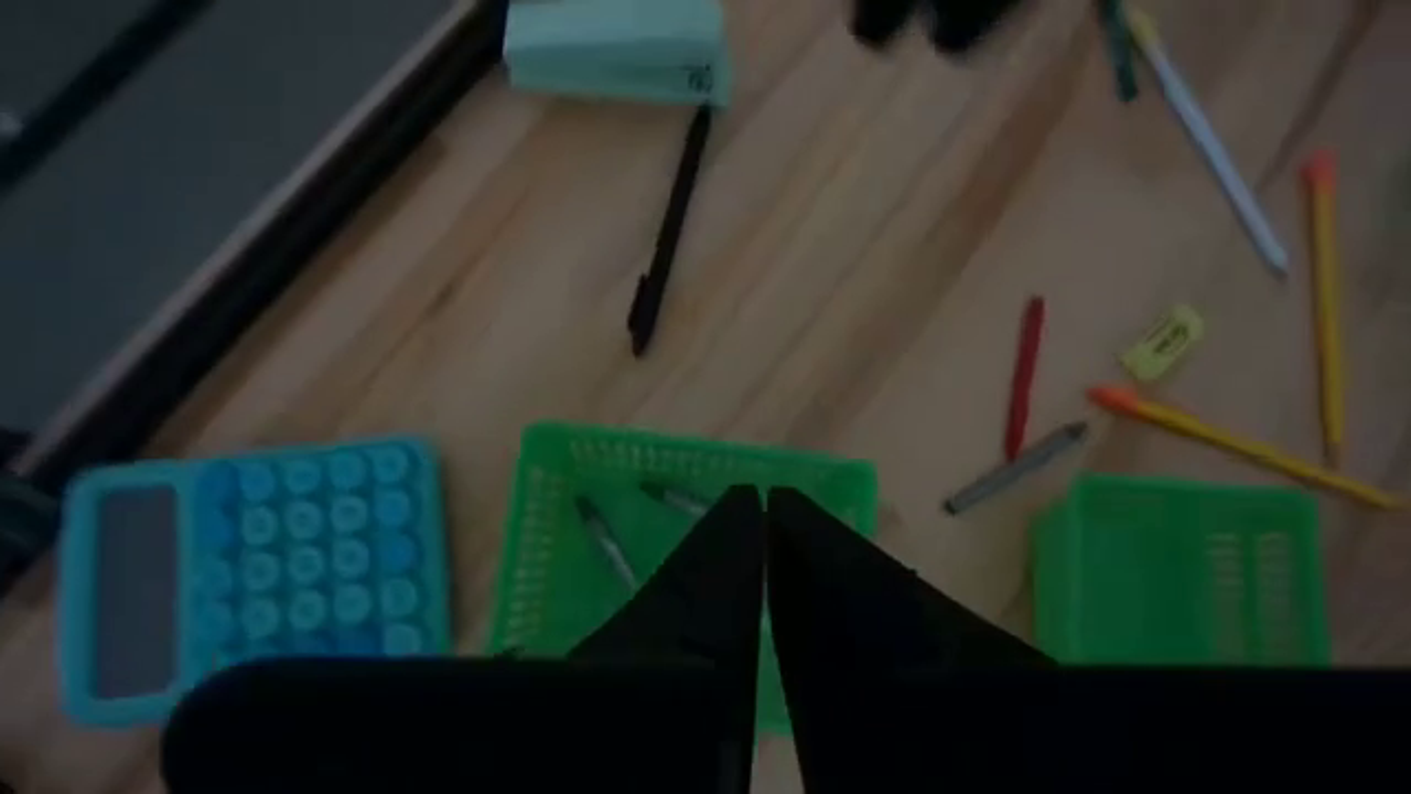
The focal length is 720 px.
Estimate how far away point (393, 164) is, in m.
0.373
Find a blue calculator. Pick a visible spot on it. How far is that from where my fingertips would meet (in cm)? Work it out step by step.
Where the fingertips would meet: pixel (776, 528), depth ≈ 11.0 cm
Blue calculator: pixel (254, 565), depth ≈ 30.8 cm
Ahead = object depth − fingertip depth = 30.8 − 11.0 = 19.8 cm
Right of the fingertips ≈ -20.9 cm
Down from the fingertips ≈ 5.2 cm
Total distance = √(ahead² + right² + down²) = √(19.8² + (-20.9)² + 5.2²) = 29.3 cm
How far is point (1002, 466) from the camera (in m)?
0.366
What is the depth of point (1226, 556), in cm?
34.9
